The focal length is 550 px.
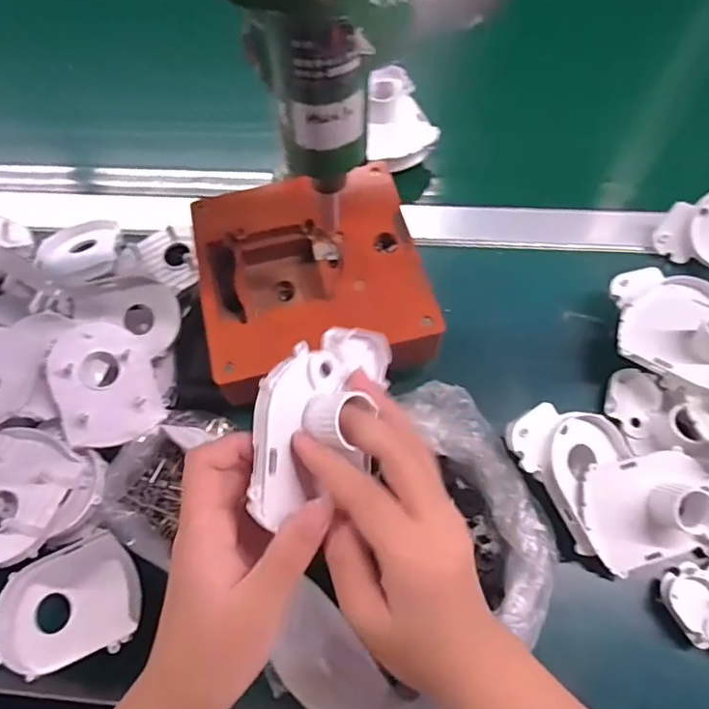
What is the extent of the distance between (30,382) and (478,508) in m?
0.314

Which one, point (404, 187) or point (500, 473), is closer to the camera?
point (500, 473)

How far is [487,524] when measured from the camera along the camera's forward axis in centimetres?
36.4

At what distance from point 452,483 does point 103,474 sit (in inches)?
9.18

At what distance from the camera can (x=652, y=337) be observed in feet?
1.250

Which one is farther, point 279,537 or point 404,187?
point 404,187

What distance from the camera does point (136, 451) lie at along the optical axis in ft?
1.178

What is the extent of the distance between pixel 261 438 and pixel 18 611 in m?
0.222

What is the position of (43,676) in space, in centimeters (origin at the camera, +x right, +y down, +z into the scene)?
(-18.3, 19.0, 31.5)

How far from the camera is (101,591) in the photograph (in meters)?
0.336

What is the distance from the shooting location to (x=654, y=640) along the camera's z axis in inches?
13.52

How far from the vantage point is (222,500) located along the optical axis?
24.5 cm

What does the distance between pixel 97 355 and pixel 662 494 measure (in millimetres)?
378

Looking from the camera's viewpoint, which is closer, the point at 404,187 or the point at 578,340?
the point at 578,340

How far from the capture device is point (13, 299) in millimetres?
420

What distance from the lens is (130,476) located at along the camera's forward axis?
360mm

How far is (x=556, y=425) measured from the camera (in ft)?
1.153

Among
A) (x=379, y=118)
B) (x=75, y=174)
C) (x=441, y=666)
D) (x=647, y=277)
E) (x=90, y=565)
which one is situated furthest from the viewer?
(x=75, y=174)

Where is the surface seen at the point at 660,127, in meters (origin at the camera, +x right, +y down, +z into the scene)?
(0.447, -0.332, 0.827)

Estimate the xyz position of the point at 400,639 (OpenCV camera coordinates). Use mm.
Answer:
(19, 119, 228)

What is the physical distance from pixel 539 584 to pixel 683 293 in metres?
0.228

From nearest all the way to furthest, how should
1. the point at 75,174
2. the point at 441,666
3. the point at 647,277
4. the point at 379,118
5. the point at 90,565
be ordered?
the point at 441,666, the point at 90,565, the point at 647,277, the point at 379,118, the point at 75,174

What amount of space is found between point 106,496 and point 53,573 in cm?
5.7
